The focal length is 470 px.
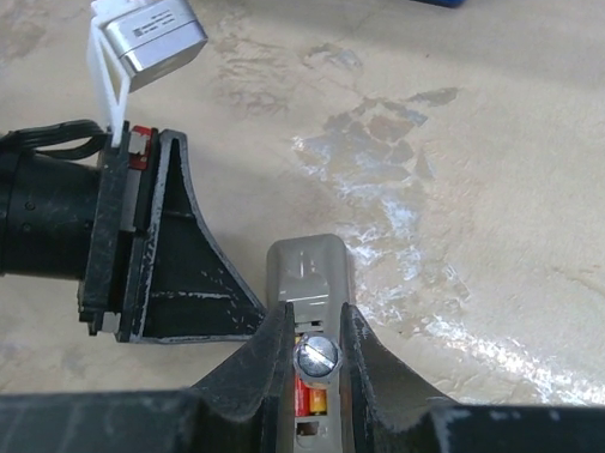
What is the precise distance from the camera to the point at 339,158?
0.321m

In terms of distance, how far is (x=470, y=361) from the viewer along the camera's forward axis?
0.813 ft

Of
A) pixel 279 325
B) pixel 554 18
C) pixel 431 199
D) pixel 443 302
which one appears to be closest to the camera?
pixel 279 325

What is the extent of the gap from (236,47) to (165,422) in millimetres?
390

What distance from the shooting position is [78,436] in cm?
3.2

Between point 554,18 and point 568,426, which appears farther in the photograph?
point 554,18

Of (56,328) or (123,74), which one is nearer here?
(123,74)

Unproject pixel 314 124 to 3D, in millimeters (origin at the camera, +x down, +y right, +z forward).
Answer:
(-72, 9, 338)

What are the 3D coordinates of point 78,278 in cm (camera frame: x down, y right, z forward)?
(2.4, -10.4, 22.1)

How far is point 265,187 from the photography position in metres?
0.328

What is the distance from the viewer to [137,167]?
21.7 centimetres

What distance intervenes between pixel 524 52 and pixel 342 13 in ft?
0.454

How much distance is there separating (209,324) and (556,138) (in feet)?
0.759

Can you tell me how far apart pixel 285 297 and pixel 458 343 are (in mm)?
101

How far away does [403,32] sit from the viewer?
1.138 feet

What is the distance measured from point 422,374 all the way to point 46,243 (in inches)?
7.73

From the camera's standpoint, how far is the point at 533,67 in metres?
0.307

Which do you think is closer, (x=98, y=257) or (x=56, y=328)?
(x=98, y=257)

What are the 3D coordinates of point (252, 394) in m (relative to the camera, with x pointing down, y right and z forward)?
(0.028, -0.008, 0.077)

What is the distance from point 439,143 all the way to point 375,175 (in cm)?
4.6

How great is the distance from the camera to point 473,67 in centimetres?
31.9

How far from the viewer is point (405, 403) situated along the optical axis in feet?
0.233

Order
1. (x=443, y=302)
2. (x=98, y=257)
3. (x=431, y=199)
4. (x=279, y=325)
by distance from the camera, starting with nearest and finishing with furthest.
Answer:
(x=279, y=325) → (x=98, y=257) → (x=443, y=302) → (x=431, y=199)
